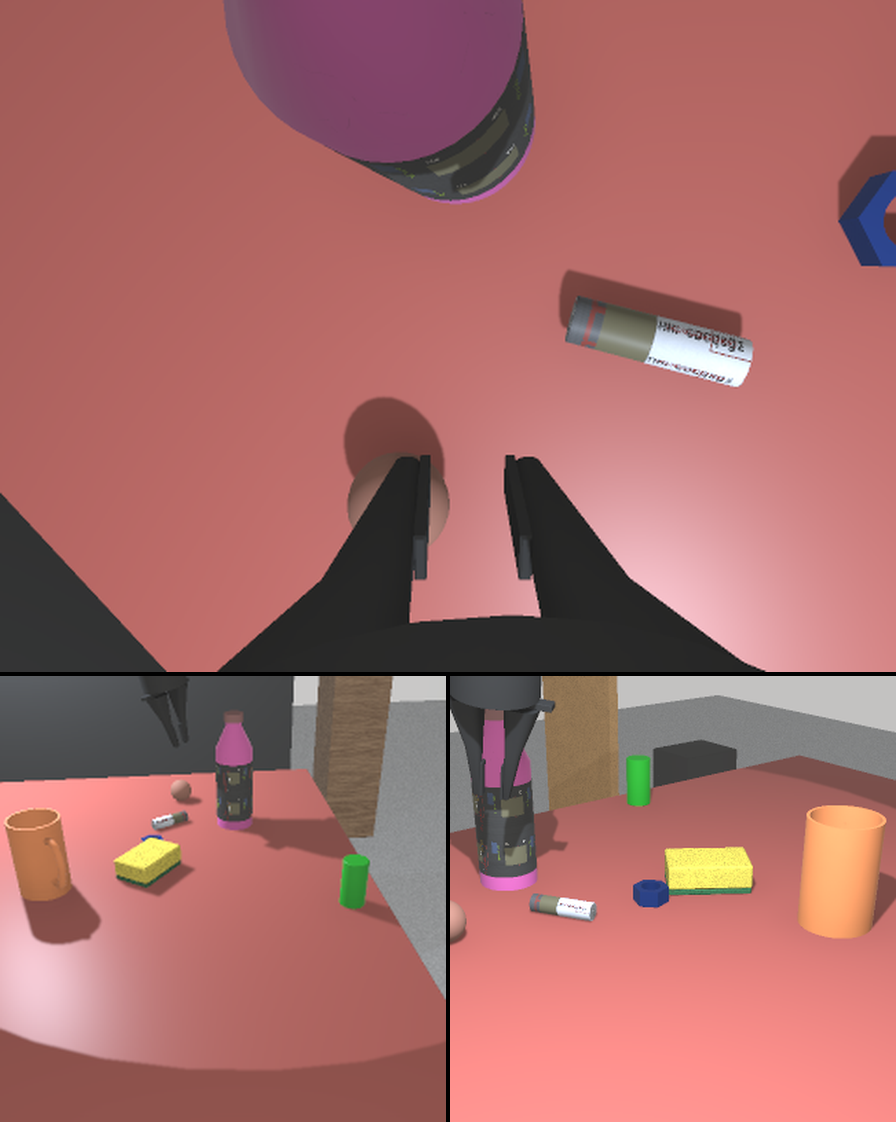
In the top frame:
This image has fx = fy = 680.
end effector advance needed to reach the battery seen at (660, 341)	10 centimetres.
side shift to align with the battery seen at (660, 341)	Right: 7 centimetres.
